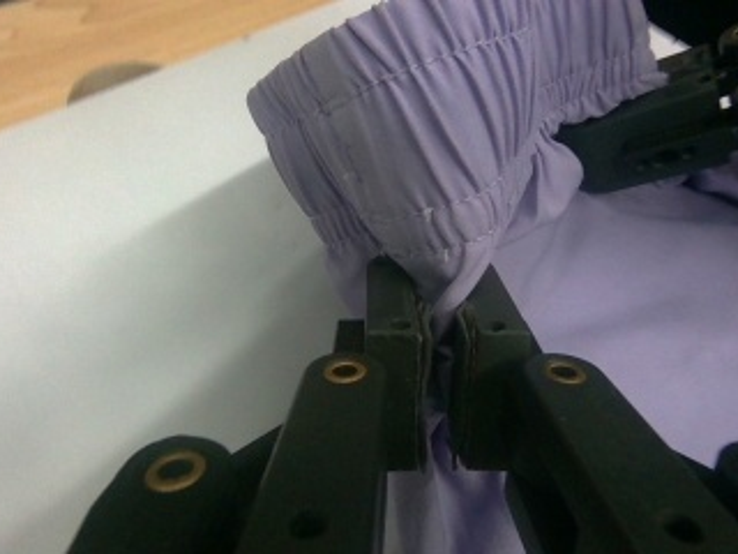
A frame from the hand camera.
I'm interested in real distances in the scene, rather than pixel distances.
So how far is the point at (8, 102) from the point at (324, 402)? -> 21.3 centimeters.
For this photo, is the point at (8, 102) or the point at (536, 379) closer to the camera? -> The point at (536, 379).
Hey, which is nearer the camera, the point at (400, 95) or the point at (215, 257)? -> The point at (400, 95).
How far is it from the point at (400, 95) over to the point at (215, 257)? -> 9.4 centimeters.
